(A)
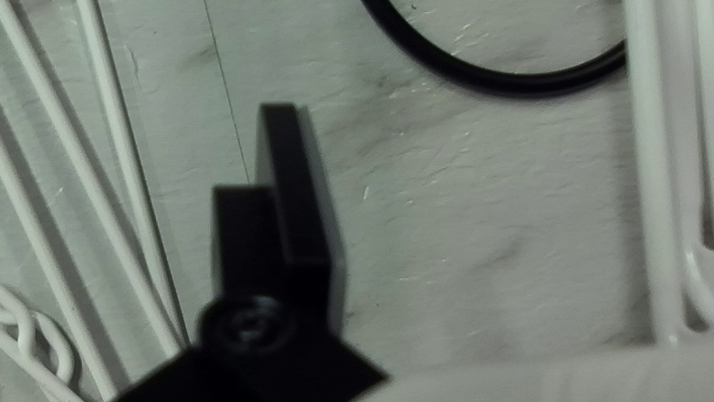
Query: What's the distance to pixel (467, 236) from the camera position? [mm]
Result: about 400 millimetres
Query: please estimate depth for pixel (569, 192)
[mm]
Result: about 414 millimetres
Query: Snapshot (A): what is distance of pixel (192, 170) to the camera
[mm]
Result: about 361 millimetres
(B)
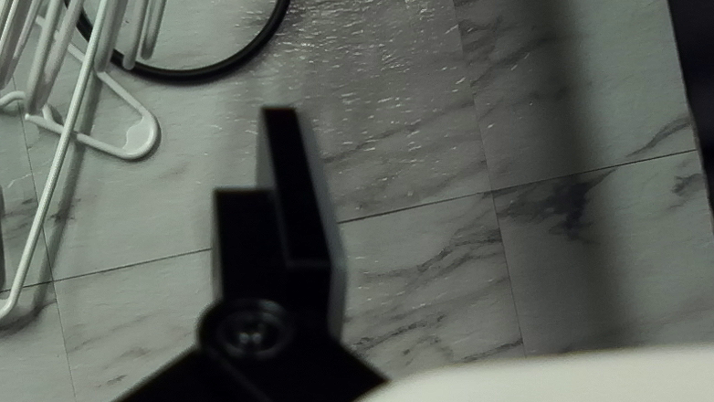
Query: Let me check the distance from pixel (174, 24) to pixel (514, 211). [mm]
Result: about 268 millimetres
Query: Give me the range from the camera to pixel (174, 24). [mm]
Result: about 639 millimetres
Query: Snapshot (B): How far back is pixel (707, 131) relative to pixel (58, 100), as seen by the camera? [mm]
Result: about 304 millimetres
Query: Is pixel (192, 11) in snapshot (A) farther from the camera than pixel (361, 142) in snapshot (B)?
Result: no
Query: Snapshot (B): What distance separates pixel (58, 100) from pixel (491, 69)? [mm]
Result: about 301 millimetres
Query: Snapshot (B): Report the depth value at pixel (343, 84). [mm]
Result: about 672 millimetres
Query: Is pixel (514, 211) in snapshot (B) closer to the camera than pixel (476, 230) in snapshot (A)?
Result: no
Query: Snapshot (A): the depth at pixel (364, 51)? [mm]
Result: about 383 millimetres
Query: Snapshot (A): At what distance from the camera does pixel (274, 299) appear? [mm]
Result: about 108 millimetres
